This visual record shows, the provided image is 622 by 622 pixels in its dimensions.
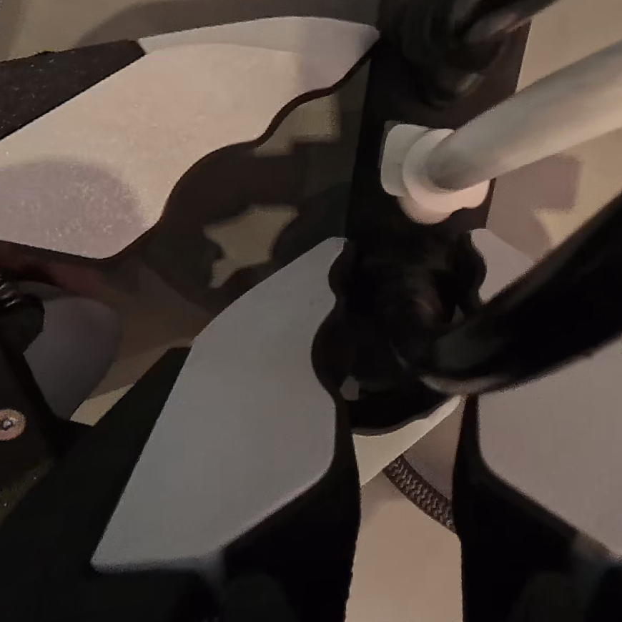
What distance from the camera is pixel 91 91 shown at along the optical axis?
108 mm

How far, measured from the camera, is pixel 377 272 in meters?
0.124

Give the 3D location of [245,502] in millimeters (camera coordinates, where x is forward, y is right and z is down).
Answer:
(74, -6, 22)

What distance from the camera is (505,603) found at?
0.201 metres

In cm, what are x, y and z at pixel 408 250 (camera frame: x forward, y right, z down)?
(12.4, 2.3, -1.4)

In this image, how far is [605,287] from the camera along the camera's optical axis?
0.043 meters

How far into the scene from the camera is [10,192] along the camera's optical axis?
0.357 feet

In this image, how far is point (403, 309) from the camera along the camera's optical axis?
0.110 m

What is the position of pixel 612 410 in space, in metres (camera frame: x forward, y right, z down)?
(0.076, 0.044, 0.014)

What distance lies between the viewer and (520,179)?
0.165m

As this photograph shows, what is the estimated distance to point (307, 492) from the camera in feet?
0.239

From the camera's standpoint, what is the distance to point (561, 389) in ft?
0.265
